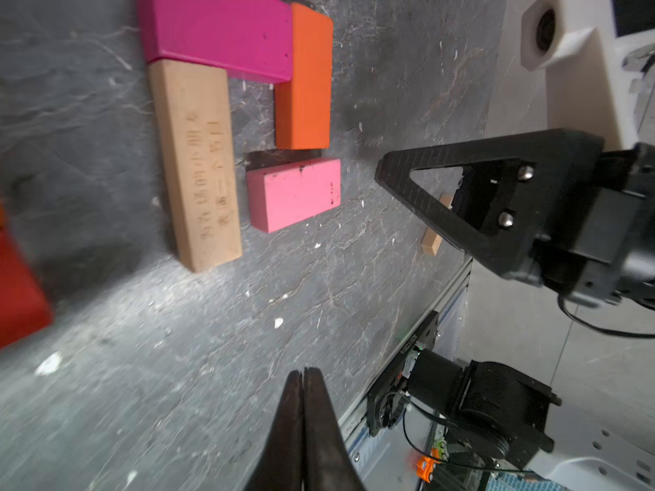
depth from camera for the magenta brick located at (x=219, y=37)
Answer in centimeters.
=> 9.4 cm
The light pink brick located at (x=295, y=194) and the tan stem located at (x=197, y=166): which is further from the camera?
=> the light pink brick
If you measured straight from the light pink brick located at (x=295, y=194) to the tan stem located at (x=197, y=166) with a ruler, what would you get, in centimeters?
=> 5.4 cm
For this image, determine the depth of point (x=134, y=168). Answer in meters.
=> 0.094 m
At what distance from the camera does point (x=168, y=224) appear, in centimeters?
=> 10.9 cm
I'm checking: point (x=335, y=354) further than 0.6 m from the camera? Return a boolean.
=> false
